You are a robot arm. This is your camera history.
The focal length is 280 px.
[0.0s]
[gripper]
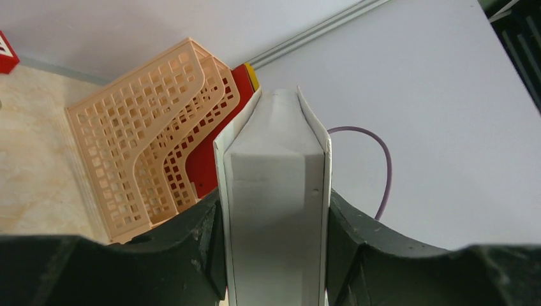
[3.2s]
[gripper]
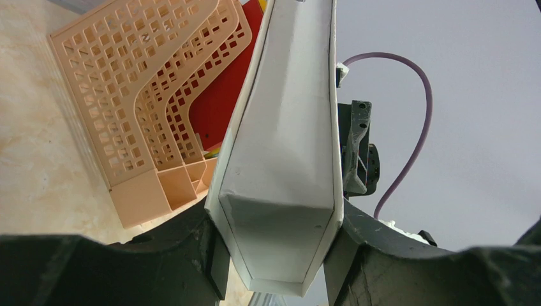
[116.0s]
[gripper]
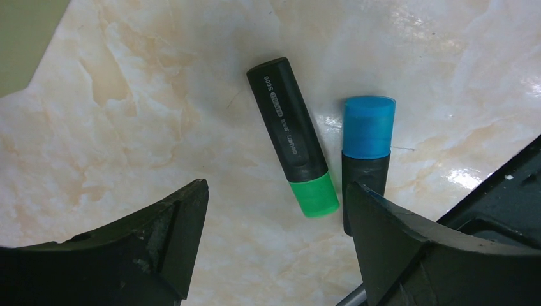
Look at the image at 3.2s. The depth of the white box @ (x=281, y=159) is 98 millimeters.
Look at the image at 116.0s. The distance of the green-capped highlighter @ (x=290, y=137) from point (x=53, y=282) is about 123 millimeters.
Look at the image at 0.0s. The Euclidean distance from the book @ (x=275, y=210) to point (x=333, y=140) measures 768 millimeters.
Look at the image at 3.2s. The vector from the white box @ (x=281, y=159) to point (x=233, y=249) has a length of 50 millimeters.
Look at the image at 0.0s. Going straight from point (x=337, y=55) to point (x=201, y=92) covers 489 millimeters.
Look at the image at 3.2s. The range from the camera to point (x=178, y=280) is 65 millimeters.
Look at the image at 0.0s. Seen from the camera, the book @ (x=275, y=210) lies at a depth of 103 millimeters.
